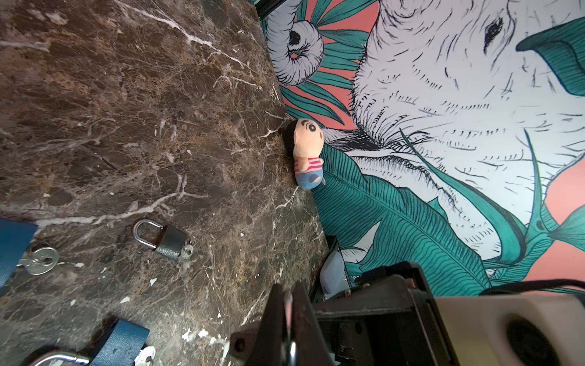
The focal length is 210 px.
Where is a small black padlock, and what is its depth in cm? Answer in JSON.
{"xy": [173, 245], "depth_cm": 25.1}
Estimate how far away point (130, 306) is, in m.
0.216
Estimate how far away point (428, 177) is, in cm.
55.0
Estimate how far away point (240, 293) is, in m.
0.336
